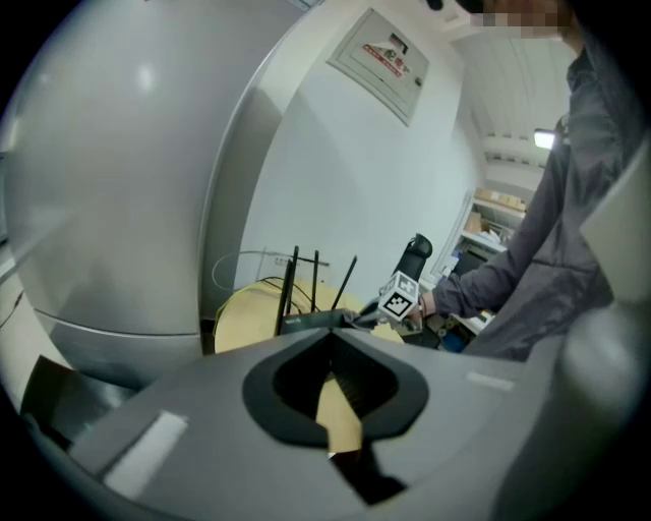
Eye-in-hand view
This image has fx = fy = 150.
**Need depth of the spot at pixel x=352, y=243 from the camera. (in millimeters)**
About 737 millimeters

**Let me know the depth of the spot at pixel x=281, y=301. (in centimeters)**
About 28.3 centimeters

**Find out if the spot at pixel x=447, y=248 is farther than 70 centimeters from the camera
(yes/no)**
Yes

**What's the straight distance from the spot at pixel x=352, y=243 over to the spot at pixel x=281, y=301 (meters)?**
About 0.525 meters

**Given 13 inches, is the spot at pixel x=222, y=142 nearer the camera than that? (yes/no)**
Yes

